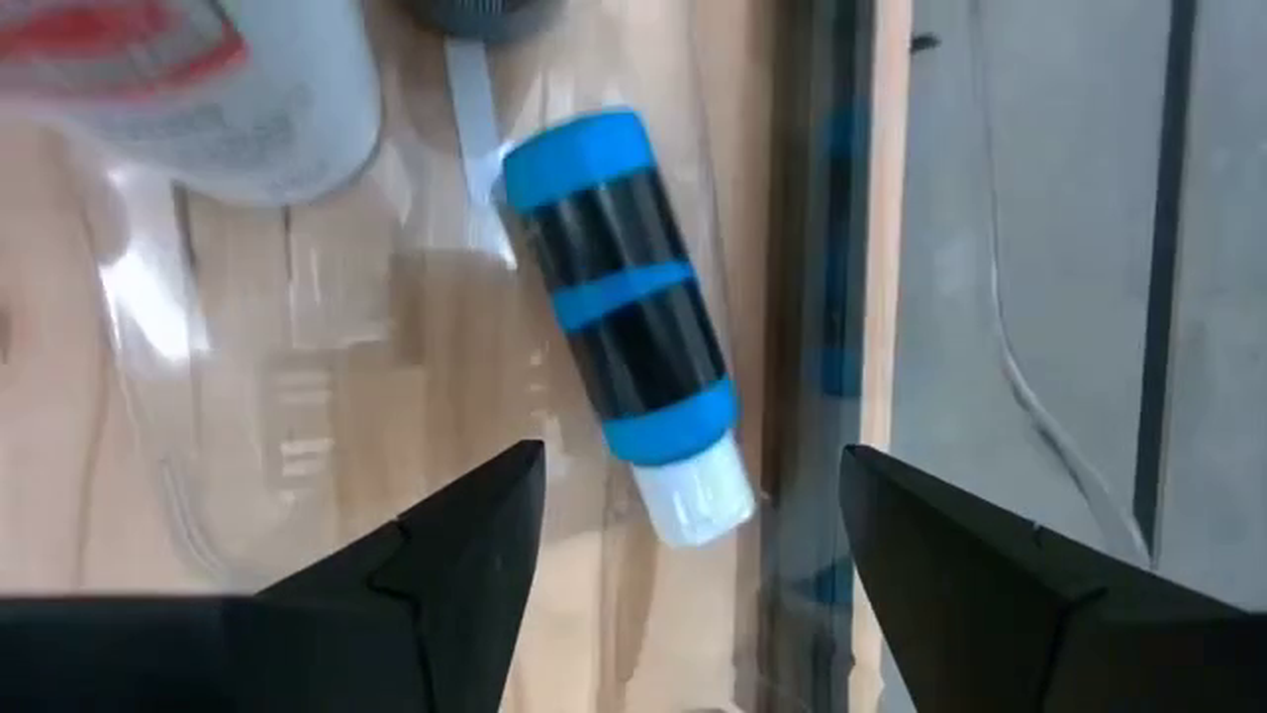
What would you say the width of the blue-banded black tube at pixel (624, 323) is? Reply in plain English.
3.2 cm wide.
Before I go further, how long is the blue-banded black tube at pixel (624, 323)? Reply in plain English.
10.2 cm.
